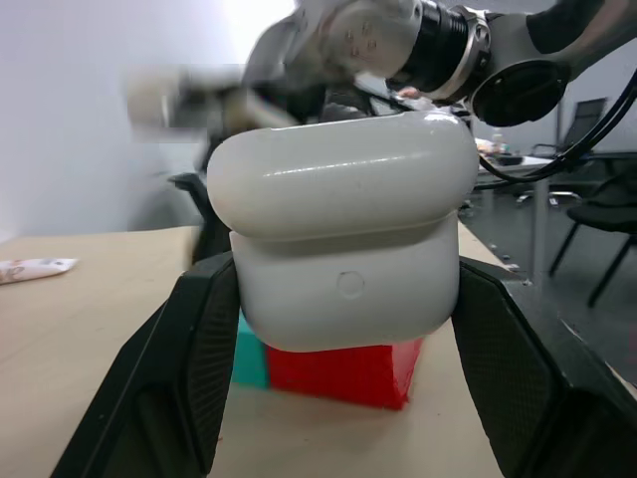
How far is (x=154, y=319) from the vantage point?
72mm

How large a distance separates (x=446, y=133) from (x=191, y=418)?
7.0 cm

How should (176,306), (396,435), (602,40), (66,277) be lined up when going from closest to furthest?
(176,306), (396,435), (602,40), (66,277)

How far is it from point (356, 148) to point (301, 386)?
0.176m

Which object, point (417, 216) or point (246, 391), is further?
point (246, 391)

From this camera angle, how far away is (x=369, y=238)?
83 mm

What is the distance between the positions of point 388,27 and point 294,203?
0.211 m

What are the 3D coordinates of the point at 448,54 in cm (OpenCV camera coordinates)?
(9.0, -12.5, 25.9)

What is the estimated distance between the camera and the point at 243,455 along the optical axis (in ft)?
0.571

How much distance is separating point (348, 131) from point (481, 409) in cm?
6.2

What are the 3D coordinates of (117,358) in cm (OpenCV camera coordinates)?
(-3.2, 2.0, 6.4)

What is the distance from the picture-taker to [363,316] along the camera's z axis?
0.275ft

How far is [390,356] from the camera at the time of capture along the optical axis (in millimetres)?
193

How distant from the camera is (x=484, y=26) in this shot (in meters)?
0.264

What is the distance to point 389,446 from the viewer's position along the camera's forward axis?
17.6cm

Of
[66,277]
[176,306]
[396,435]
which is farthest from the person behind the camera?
[66,277]

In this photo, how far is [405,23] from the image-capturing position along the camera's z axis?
0.790 ft

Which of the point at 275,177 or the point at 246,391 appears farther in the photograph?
the point at 246,391

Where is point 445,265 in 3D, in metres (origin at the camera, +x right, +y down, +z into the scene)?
(0.028, 0.006, 0.083)

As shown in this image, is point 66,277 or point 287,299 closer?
point 287,299

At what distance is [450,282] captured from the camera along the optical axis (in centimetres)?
8.4

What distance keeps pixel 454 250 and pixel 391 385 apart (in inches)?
5.25

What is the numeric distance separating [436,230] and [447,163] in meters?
0.015
